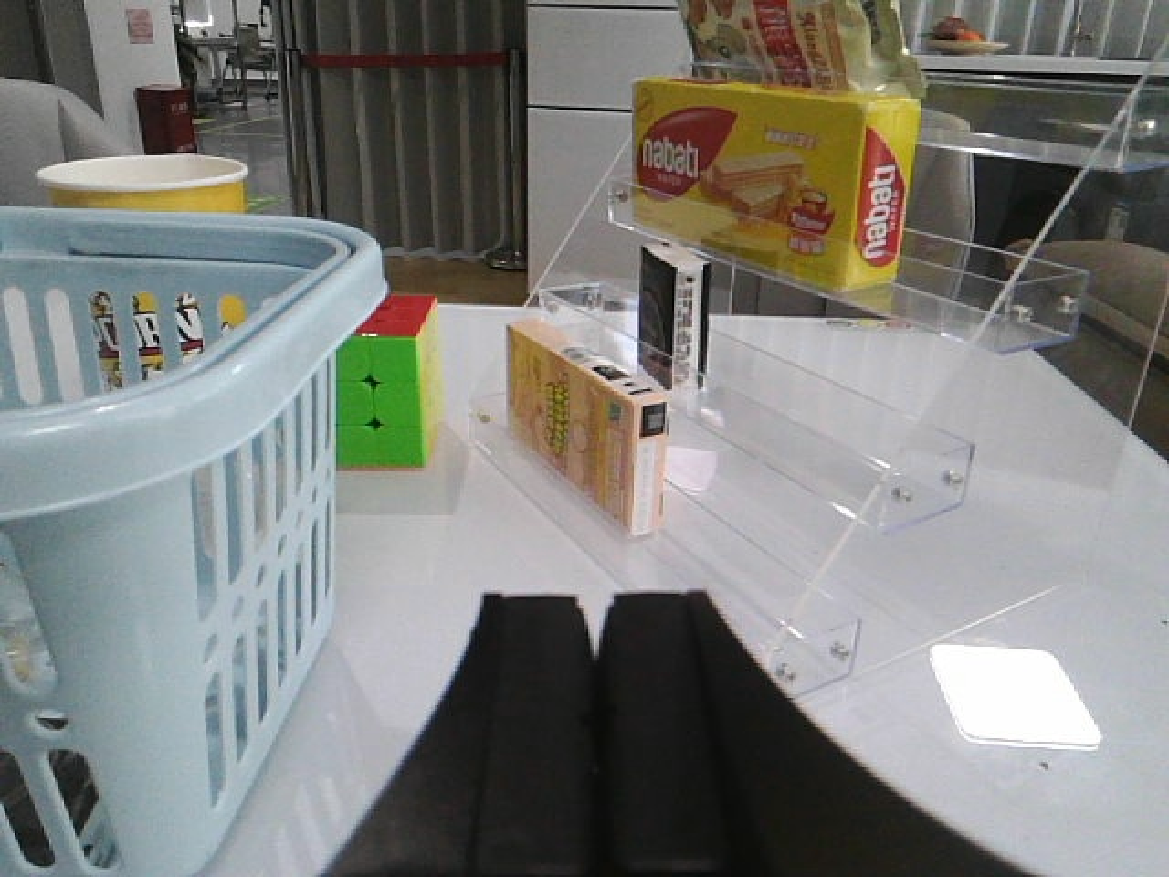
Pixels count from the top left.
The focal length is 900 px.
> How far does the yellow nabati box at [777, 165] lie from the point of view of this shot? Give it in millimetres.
474 mm
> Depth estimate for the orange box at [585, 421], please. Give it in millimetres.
518 mm
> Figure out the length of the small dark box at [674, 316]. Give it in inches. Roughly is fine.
3 in
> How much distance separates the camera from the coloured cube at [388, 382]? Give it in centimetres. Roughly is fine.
56 cm
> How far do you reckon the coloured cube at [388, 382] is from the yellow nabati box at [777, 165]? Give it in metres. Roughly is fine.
0.26 m
